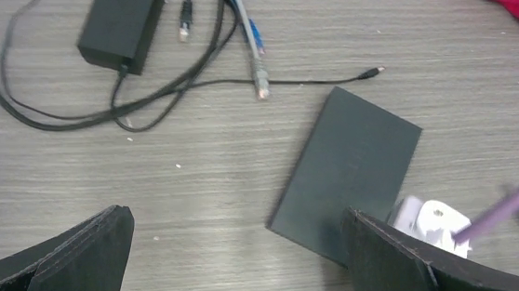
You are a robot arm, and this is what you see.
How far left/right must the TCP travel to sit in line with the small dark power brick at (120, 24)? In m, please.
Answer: left 0.114 m
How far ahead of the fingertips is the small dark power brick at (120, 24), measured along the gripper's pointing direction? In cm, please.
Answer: about 25.1 cm
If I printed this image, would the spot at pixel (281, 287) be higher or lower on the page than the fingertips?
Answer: lower
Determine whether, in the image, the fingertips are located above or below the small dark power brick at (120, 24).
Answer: below
